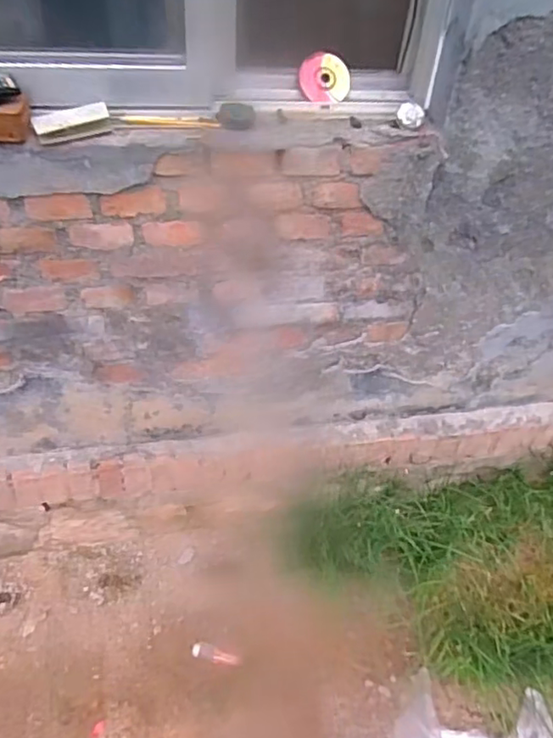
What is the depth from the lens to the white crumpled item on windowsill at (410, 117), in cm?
104.9
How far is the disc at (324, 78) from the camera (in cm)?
107.4
